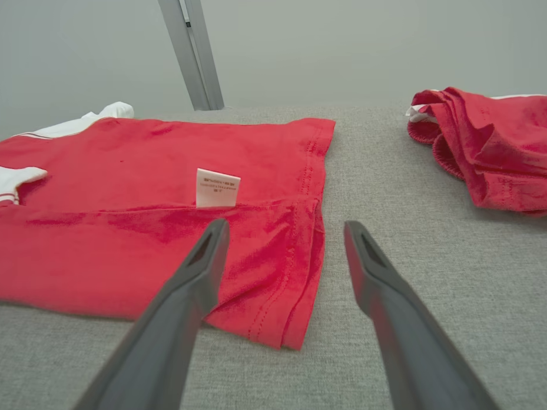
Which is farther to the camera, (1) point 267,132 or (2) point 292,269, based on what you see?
(1) point 267,132

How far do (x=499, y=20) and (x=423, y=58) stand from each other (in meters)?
0.149

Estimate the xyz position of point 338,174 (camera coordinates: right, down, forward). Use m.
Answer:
(0.057, -0.027, 0.253)

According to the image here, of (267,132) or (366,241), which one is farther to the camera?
(267,132)

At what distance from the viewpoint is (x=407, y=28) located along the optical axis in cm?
56.4

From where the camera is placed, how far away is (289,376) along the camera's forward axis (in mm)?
150

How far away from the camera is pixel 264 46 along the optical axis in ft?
1.970

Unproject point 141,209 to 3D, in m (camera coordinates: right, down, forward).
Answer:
(-0.098, 0.004, 0.218)

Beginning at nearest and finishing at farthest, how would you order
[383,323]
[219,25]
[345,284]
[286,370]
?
[383,323] → [286,370] → [345,284] → [219,25]

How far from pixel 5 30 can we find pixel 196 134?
2.053 ft

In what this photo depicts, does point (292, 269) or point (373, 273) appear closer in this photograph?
point (373, 273)

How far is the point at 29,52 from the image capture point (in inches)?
24.11

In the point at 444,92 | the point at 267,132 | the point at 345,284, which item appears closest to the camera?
the point at 345,284

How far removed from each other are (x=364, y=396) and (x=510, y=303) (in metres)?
0.101

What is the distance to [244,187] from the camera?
9.33 inches

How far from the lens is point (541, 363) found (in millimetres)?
141

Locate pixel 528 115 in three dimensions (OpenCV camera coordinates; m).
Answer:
(0.190, -0.067, 0.209)

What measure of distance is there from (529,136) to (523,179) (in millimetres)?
34

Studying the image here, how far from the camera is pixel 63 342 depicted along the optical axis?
17.3 cm

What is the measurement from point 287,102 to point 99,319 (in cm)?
60.7

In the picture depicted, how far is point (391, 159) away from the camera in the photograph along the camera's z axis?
264 millimetres

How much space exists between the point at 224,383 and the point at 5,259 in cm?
18.6

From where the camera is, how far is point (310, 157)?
252 mm
